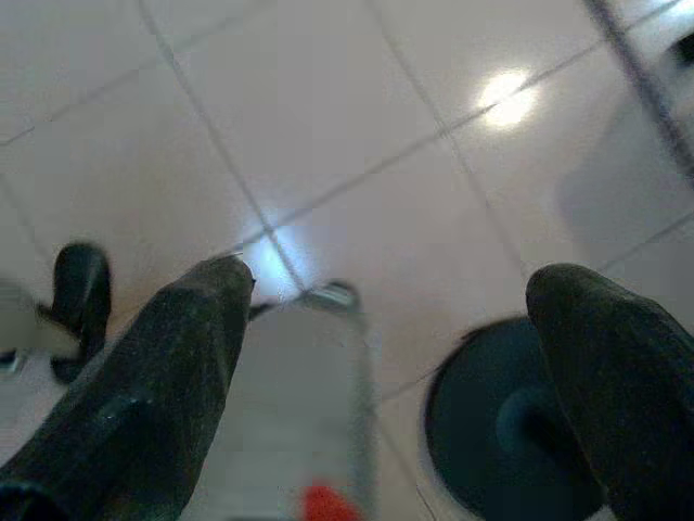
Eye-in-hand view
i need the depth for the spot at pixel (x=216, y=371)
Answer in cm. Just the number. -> 7.6
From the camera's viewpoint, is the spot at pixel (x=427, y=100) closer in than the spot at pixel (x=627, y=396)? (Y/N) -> N
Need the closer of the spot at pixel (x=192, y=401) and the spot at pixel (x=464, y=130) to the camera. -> spot at pixel (x=192, y=401)
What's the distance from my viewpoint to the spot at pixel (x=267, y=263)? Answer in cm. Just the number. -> 64.2
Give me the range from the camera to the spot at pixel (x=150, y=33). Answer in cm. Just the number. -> 62.6
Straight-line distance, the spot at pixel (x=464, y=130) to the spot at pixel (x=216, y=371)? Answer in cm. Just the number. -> 66.1
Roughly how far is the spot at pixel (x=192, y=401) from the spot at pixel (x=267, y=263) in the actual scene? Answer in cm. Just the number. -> 58.2
